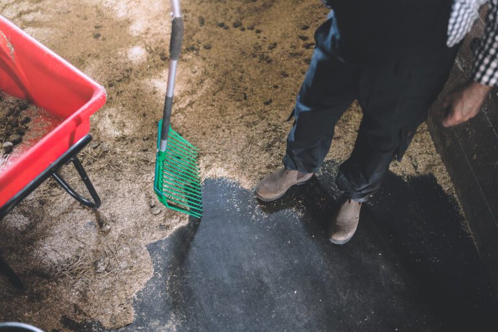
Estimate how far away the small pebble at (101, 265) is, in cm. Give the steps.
Opposite edges: (102, 257), (102, 272)
Real span ≈ 7.6 cm
Span in the image = 272 - 257 = 15 px
Focal length ≈ 360 px
Distance = focal length · real span / span in the image = 360 · 7.6 / 15 = 182.4 cm
